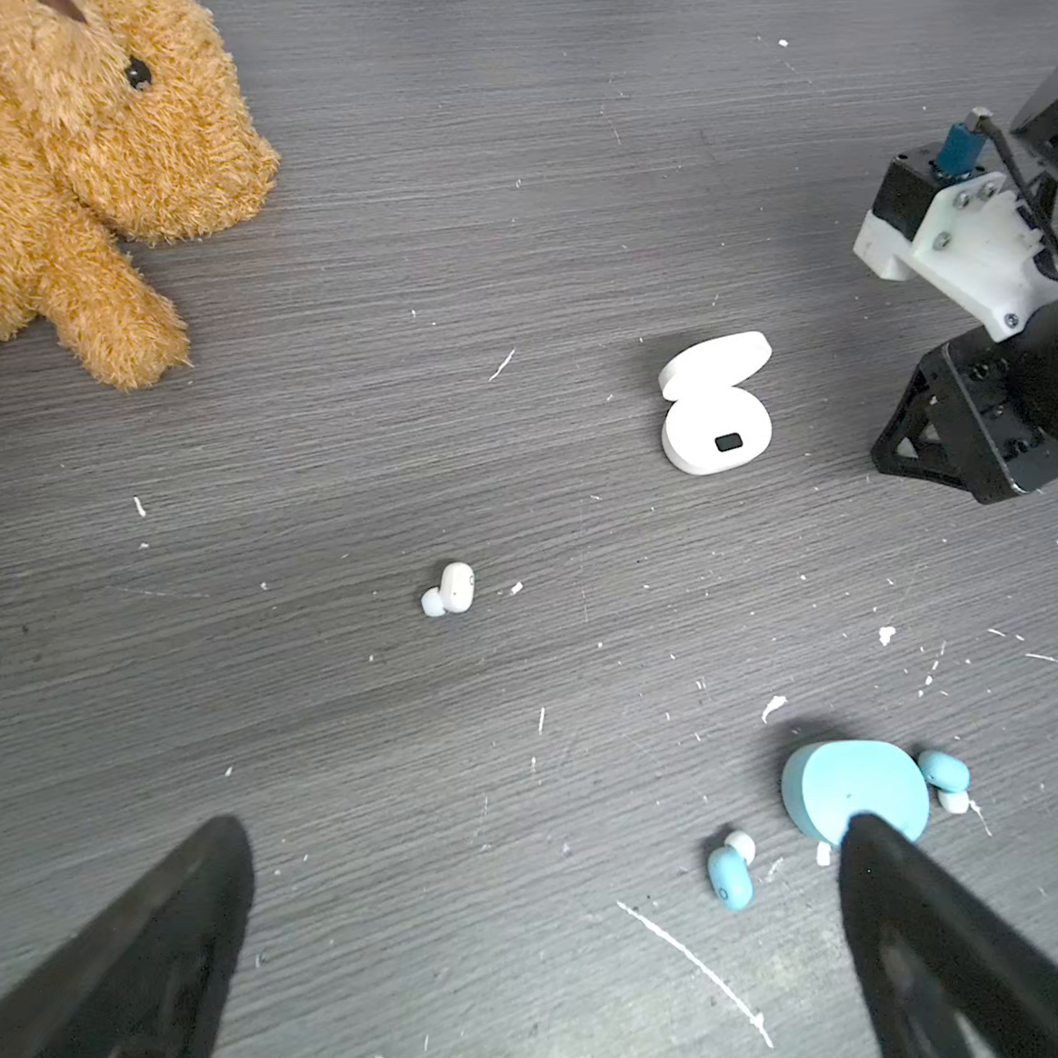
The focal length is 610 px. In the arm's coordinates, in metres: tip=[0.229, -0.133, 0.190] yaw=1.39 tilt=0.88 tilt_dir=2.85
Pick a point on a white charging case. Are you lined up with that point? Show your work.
White charging case: pixel (718, 423)
Going straight down, the gripper lands at: (472, 815)
Error right in the image ≈ 0.120 m
Error up in the image ≈ 0.171 m
Image right, in the arm's axes = (cos(yaw), sin(yaw)) = (cos(1.39), sin(1.39)) = (0.180, 0.984)
Image up, in the arm's axes = (-sin(yaw), cos(yaw)) = (-0.984, 0.180)
Move = error right · image right + error up · image up = 0.120 · (0.180, 0.984) + 0.171 · (-0.984, 0.180) = (-0.147, 0.149) m
Goal = tip + move = (0.229, -0.133) + (-0.147, 0.149) = (0.082, 0.016) m
Distance to move = √((-0.147)² + 0.149²) = 0.209 m
Lined up (within 0.02 m)? 0.209 ≥ 0.02, so no
